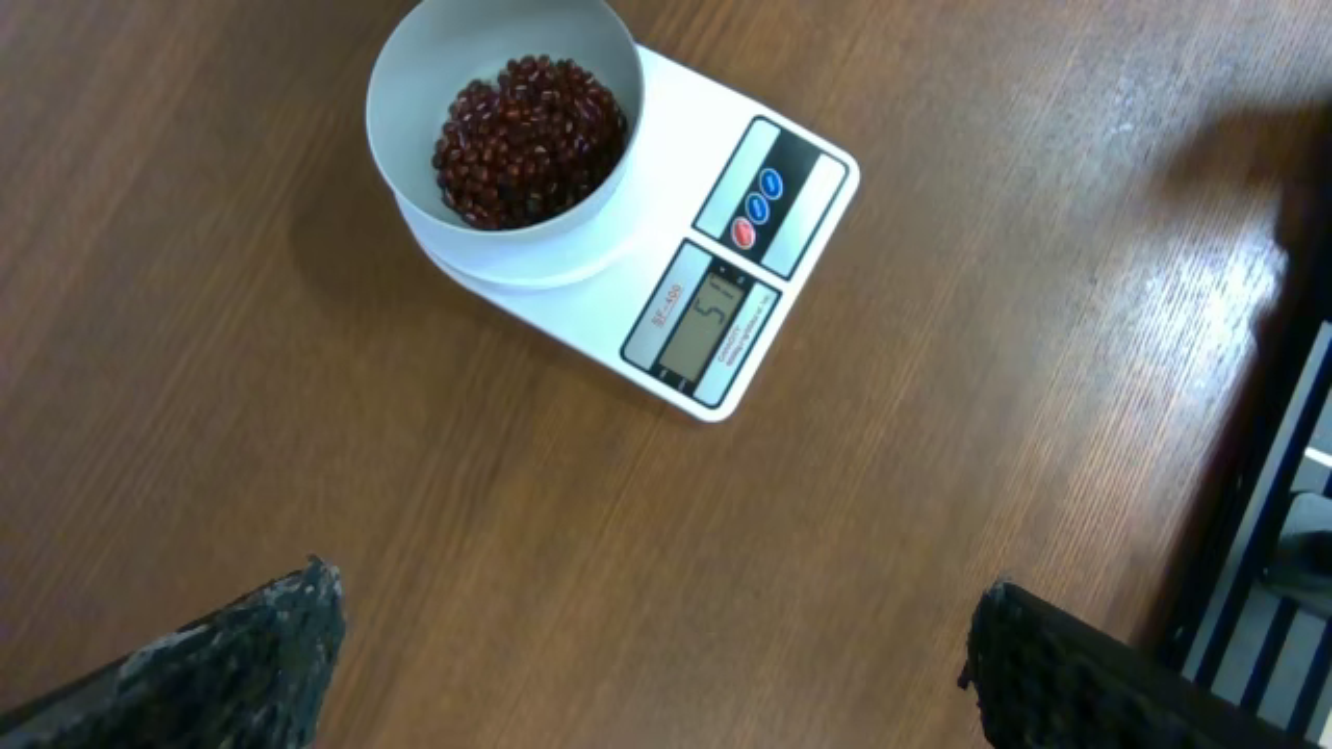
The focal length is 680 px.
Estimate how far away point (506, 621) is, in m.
0.339
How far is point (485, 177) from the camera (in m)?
0.317
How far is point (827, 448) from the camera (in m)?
0.338
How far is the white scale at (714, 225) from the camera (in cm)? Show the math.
Physical size ≈ 15.3 cm
Edges: (551, 334), (699, 73)
Apparent size = √((699 − 551)² + (334 − 73)²) = 300 px
Depth = focal length × physical size / apparent size = 680 × 15.3 / 300 = 34.7 cm
